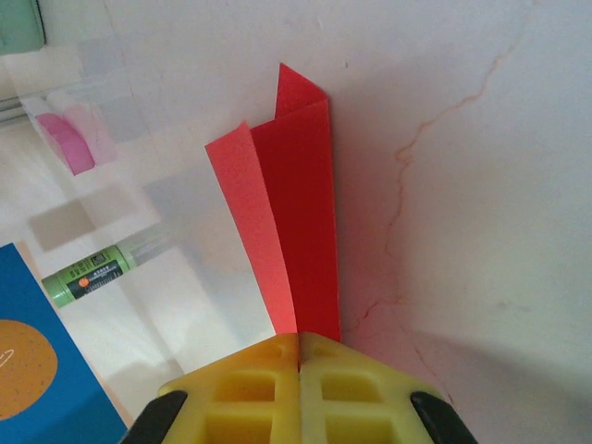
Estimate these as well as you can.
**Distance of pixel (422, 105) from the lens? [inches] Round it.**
Approximately 3 inches.

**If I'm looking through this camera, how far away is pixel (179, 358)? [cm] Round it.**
It's 65 centimetres away.

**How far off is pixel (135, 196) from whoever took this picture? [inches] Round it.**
12 inches from the camera.

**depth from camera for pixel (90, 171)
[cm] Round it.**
About 43 centimetres from the camera.

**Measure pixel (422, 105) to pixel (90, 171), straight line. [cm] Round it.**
Just about 45 centimetres.

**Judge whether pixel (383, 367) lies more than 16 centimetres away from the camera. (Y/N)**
N

